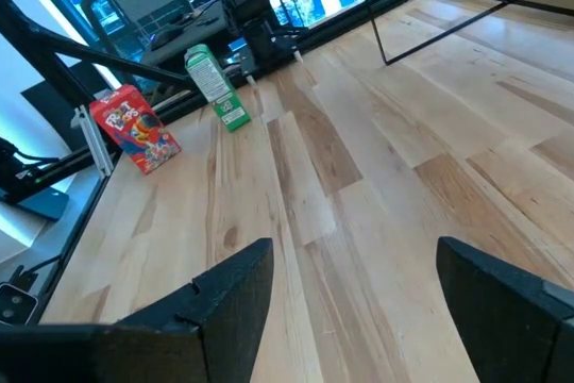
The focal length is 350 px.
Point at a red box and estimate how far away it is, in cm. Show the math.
Location: (122, 112)
Opposite edges: (116, 142), (153, 113)
Size in the image = √((153 − 116)² + (142 − 113)²) = 47 px
Actual size ≈ 7.2 cm
Distance from the camera = focal length × actual size / size in the image = 350 × 7.2 / 47 = 53.6 cm
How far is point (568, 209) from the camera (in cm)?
24.2
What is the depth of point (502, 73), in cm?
39.0
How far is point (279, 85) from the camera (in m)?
0.638
